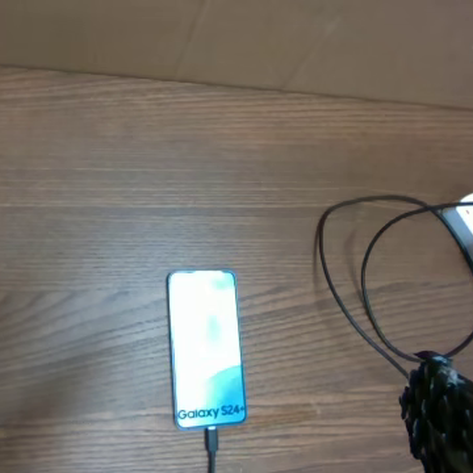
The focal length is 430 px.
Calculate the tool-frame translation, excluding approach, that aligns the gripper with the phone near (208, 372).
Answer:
right 3.3 cm, down 24.7 cm
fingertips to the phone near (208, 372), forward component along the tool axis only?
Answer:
26.4 cm
